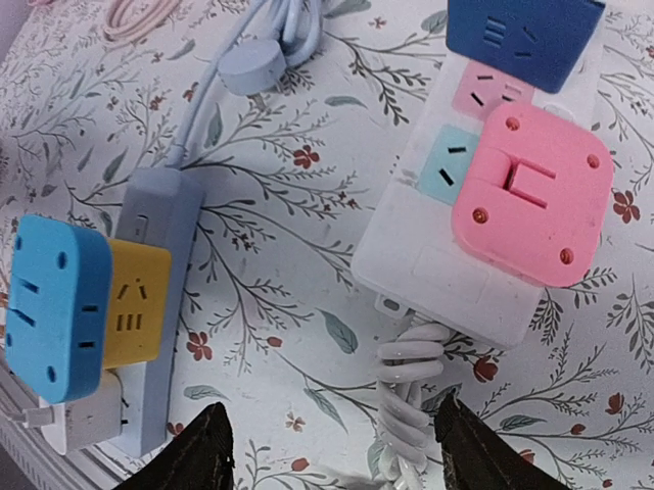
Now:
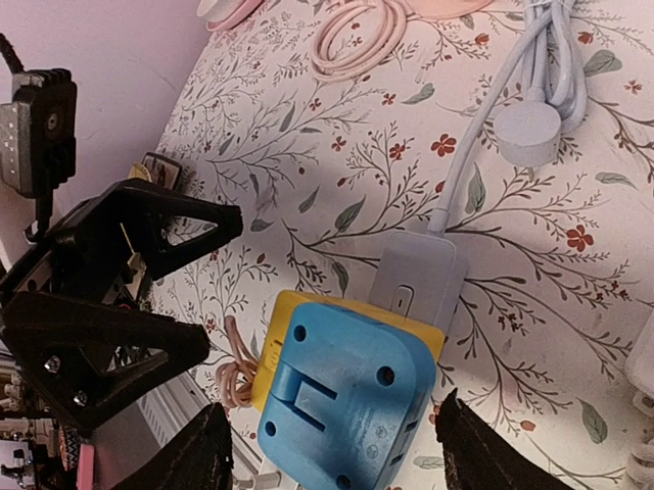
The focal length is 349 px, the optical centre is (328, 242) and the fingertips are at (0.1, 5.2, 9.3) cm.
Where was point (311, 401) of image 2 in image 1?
[26, 300]
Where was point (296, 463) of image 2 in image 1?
[27, 367]
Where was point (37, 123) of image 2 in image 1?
out of view
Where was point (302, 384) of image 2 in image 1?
[21, 288]
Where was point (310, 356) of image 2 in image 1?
[23, 261]
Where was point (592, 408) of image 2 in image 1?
[335, 318]
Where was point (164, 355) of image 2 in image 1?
out of view
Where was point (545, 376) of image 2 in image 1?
[281, 290]
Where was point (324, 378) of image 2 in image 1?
[31, 276]
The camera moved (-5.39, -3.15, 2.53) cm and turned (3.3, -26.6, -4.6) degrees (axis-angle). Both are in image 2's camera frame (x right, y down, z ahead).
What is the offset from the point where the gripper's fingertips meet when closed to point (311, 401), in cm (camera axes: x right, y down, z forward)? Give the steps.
Same point in image 1: (26, 300)
Lens distortion: significant, but it mostly cancels in the depth
Without the rotation = (26, 300) rotated by (-3.3, 26.6, 4.6) degrees = (235, 292)
Shift in y = 292 − 401 = -109 px
Pixels from centre = 292 − 242 = 50 px
Depth = (focal length × move down − pixels from centre × move ahead) ÷ shift = (349 × (-3.15) − 50 × 2.53) ÷ (-109) = (-1099.35 − 126.5) ÷ (-109) = -1225.85 ÷ (-109) = 11.2 cm
Right of the camera ≈ -0.6 cm
Down from the camera ≈ 5.5 cm
From the fingertips = (right, down, depth) − fingertips = (-0.6, 5.5, 11.2) − (0.1, 5.2, 9.3) = (-0.7, 0.3, 1.9) cm
If I closed now, would that point be between the fingertips? no
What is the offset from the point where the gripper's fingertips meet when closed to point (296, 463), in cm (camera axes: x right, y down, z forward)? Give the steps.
Same point in image 1: (27, 367)
Lens distortion: too large to triangulate
Depth by eye ≈ 10.5 cm
Right of the camera ≈ -1.1 cm
Down from the camera ≈ 7.7 cm
From the fingertips = (right, down, depth) − fingertips = (-1.1, 7.7, 10.5) − (0.1, 5.2, 9.3) = (-1.2, 2.5, 1.2) cm
If I closed now, would that point be between the fingertips? no
